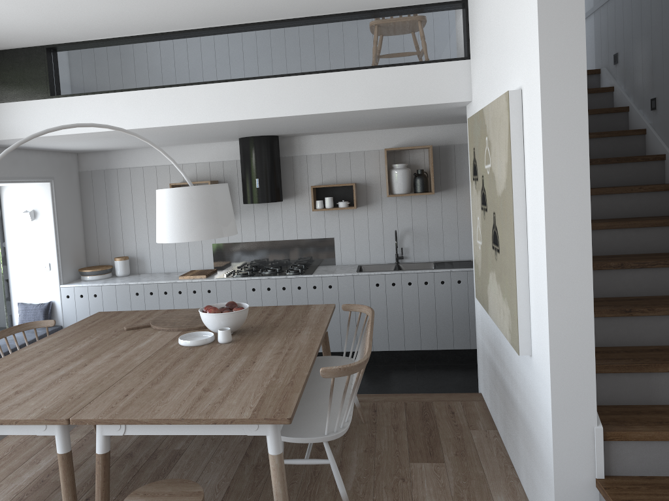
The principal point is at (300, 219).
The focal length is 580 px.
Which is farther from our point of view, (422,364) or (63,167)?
(63,167)

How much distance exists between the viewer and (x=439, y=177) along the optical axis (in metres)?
5.95

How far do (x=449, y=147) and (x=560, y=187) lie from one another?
368cm

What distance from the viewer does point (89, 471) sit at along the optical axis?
349 centimetres

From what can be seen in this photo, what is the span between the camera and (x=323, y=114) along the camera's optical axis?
4.25 meters

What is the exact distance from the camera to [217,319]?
3.46 metres

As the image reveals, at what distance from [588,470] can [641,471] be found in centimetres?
21

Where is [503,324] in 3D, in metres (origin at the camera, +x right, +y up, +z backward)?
(1.06, -0.55, -3.01)

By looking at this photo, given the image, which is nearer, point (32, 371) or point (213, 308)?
point (32, 371)

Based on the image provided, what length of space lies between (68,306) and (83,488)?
3.05 m

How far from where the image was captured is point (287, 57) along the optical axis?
4263 millimetres

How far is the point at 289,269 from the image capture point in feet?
19.4

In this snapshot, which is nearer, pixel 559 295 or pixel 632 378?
pixel 559 295

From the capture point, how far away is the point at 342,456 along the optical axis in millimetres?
3473

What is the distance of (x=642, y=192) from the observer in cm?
356

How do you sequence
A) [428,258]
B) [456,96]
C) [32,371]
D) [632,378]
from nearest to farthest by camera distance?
1. [632,378]
2. [32,371]
3. [456,96]
4. [428,258]

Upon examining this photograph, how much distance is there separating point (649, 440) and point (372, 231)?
3.88 metres

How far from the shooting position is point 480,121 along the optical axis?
133 inches

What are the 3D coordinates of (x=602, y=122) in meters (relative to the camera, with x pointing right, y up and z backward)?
(2.26, 0.73, -4.33)

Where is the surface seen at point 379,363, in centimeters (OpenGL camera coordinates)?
(77, -140, -558)

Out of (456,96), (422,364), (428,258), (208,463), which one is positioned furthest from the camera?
(428,258)

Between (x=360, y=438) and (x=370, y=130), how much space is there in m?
3.31

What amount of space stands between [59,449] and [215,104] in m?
2.62
